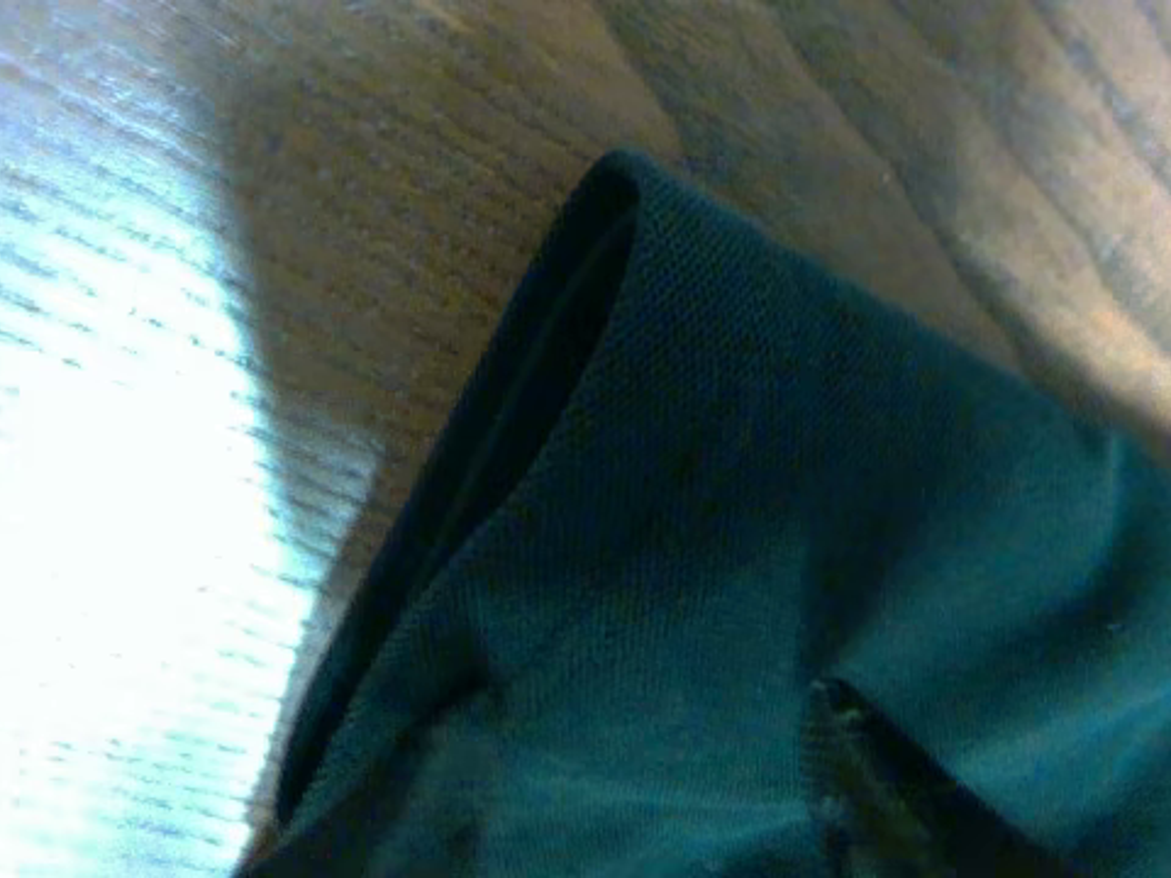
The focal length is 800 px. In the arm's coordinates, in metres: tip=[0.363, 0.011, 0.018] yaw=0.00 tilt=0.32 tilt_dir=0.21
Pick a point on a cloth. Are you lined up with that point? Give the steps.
Cloth: at (803, 618)
Spot straight below the gripper: (599, 619)
Gap right in the image ≈ 0.033 m
Gap up in the image ≈ -0.006 m
Image right, in the arm's axes = (cos(yaw), sin(yaw)) = (cos(0.00), sin(0.00)) = (1.000, 0.000)
Image up, in the arm's axes = (-sin(yaw), cos(yaw)) = (0.000, 1.000)
Move = gap right × image right + gap up × image up = 0.033 × (1.000, 0.000) + (-0.006) × (0.000, 1.000) = (0.033, -0.006) m
Goal = tip + move = (0.363, 0.011) + (0.033, -0.006) = (0.396, 0.005) m
Distance to move = √(0.033² + (-0.006)²) = 0.034 m
Lined up (within 0.02 m)? 0.034 ≥ 0.02, so no
